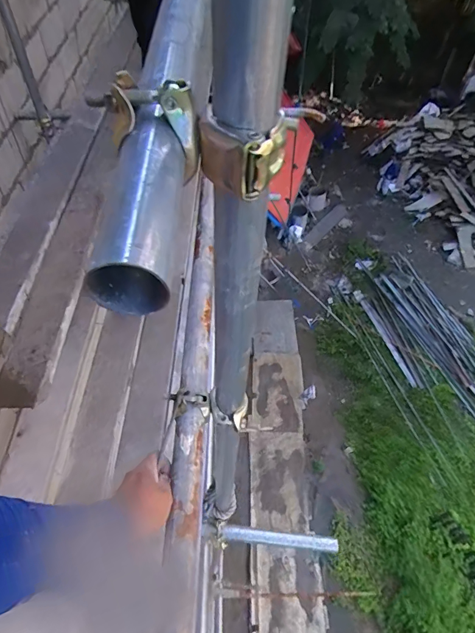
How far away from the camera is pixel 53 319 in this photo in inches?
54.46

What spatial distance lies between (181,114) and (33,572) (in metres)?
0.442

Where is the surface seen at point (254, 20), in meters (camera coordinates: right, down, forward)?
(0.010, -0.178, 0.247)

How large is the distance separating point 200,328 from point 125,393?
950 millimetres

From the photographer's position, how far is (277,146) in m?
0.299

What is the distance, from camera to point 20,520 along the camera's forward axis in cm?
42.6

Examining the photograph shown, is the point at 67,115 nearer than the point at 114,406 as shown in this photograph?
No

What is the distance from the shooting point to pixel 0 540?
39.0 centimetres

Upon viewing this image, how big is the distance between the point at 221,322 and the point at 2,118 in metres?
2.446

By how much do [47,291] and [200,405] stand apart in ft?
3.409

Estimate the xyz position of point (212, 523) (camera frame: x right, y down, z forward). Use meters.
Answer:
(-0.084, 0.685, 1.367)

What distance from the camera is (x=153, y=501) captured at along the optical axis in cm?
57.2

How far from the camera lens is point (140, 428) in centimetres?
148.3

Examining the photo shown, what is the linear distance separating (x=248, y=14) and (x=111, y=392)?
150.9cm

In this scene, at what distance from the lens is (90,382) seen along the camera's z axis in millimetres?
1607

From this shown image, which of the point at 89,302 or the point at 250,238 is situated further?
the point at 89,302

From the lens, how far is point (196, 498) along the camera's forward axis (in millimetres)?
603

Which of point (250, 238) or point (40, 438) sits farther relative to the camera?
point (40, 438)

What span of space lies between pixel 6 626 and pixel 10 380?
2.536ft

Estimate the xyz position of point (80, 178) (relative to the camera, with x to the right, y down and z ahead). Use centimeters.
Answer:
(-68.6, -60.4, 179.8)

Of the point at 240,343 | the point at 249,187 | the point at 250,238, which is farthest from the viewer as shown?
the point at 240,343

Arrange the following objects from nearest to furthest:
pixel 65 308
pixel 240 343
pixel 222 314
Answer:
pixel 222 314, pixel 240 343, pixel 65 308

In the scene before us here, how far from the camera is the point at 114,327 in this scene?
176.8 cm
